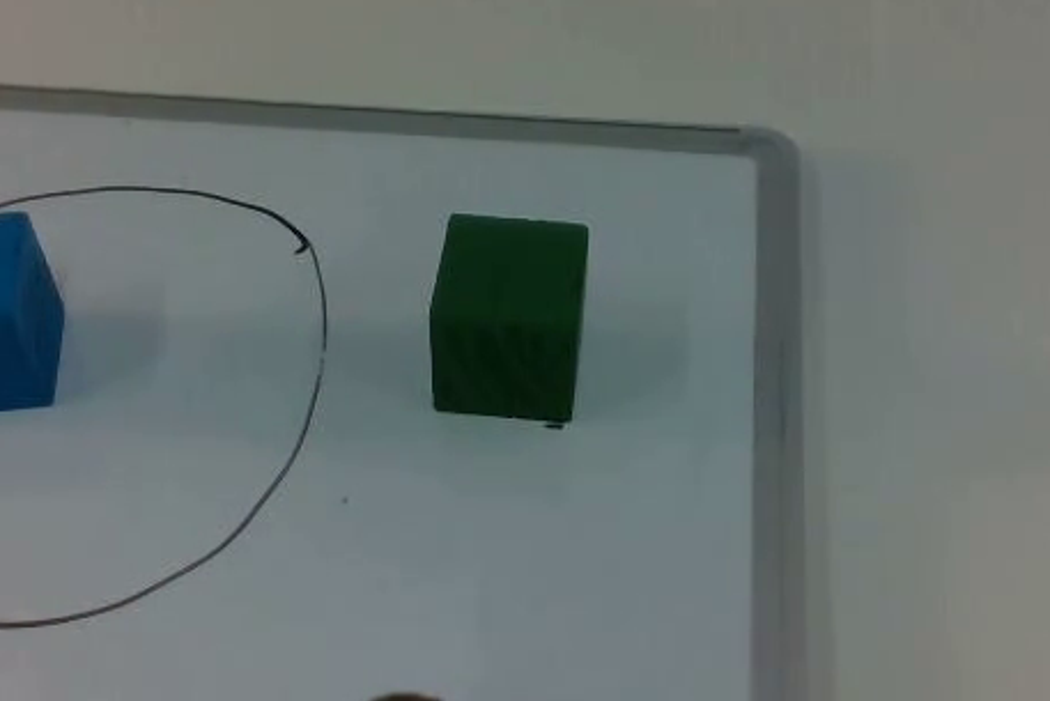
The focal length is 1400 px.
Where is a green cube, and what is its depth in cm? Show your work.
Location: (513, 276)
Edges: (496, 414), (515, 219)
Apparent size = sqrt((515 - 496)^2 + (414 - 219)^2) = 196 px
True size ≈ 6.7 cm
Distance from the camera = focal length * true size / apparent size = 1400 * 6.7 / 196 = 47.9 cm
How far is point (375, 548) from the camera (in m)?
0.452
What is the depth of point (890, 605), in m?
0.440
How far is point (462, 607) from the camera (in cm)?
43.6
